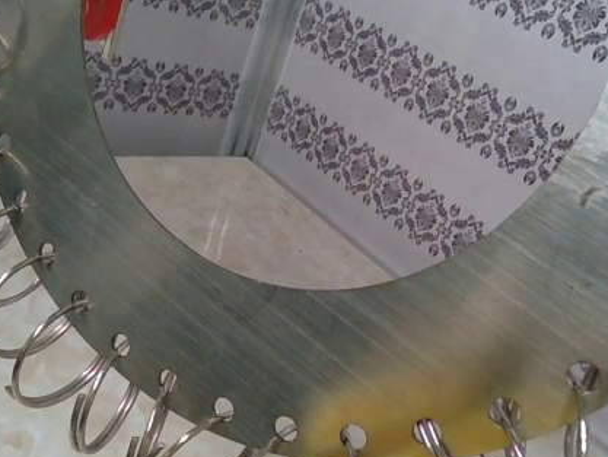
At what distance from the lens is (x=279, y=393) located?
0.297 ft

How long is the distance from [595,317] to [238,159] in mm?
795

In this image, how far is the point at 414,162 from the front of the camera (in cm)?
70.2

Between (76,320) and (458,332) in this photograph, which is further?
(76,320)

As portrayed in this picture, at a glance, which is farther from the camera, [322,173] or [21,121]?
[322,173]

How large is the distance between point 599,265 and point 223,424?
0.064 meters

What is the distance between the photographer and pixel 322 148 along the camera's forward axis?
80.9 cm

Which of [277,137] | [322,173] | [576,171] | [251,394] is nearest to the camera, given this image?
[576,171]

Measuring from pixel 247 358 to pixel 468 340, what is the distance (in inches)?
1.42

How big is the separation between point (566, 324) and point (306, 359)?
3.8 centimetres

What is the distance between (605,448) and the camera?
52.6cm

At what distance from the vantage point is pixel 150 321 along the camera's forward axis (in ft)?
0.329

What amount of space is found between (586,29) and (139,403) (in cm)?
52.3

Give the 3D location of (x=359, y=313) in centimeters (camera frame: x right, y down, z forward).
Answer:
(0.8, 1.3, 8.4)

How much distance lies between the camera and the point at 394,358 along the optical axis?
82mm

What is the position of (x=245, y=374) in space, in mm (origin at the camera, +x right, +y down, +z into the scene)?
(-9, 24, 93)

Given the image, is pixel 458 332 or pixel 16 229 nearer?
pixel 458 332

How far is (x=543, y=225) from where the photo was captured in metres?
0.072

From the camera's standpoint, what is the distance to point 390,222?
0.733 m

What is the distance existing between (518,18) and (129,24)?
44.7 cm

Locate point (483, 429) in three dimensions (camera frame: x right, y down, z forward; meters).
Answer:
(0.025, 0.028, 0.077)

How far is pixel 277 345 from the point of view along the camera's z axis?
0.296 feet

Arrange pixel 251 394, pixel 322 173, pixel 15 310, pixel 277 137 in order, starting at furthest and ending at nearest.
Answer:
pixel 277 137 → pixel 322 173 → pixel 15 310 → pixel 251 394
